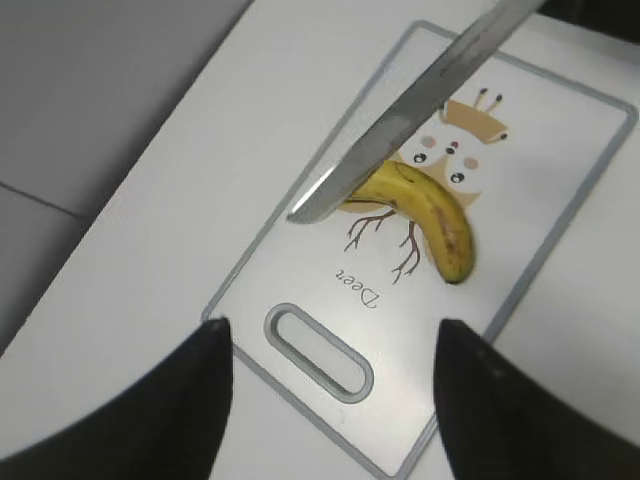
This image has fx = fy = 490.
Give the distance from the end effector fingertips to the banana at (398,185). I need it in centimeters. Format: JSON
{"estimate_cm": 29.3}

